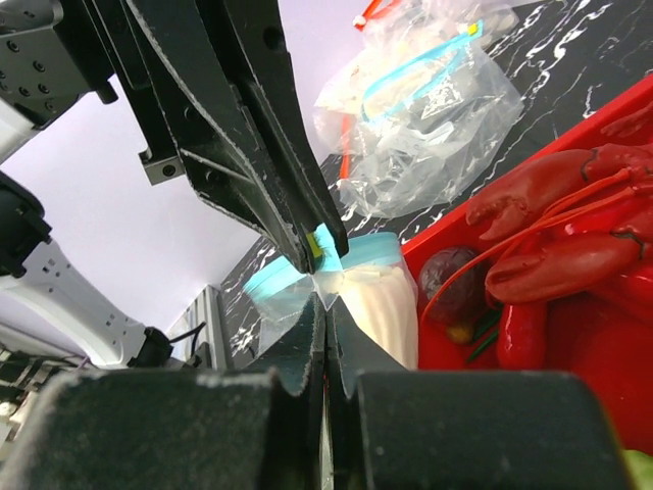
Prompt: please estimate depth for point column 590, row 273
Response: 214 mm

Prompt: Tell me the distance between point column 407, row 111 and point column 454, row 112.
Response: 63 mm

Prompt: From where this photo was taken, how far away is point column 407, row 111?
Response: 532 mm

